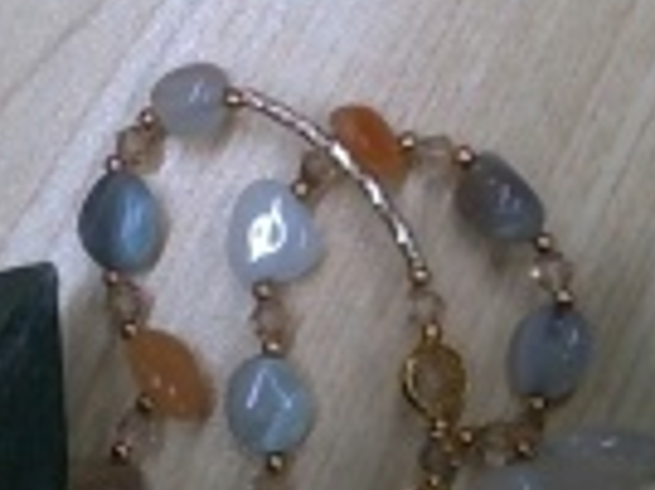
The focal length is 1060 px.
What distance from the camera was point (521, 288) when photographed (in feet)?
0.362

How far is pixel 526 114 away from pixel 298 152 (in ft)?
0.079

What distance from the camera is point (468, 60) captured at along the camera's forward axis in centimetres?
11.2

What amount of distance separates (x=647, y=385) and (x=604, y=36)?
3.7 cm

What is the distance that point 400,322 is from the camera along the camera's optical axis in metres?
0.110

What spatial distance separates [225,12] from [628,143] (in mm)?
44

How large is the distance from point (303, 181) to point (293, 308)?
0.043 feet

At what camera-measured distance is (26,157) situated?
111mm

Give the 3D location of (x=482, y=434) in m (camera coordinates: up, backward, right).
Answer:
(-0.019, -0.107, 0.016)

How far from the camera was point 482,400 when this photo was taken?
109 millimetres

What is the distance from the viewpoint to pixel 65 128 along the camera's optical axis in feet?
0.364

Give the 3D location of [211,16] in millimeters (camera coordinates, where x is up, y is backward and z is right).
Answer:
(24, -112, -13)

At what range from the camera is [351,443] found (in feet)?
0.356

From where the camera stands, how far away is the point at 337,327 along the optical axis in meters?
0.110

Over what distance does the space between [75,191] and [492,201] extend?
4.3 centimetres

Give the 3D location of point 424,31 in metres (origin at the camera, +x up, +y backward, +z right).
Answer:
(0.022, -0.113, 0.010)

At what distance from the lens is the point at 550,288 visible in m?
0.108
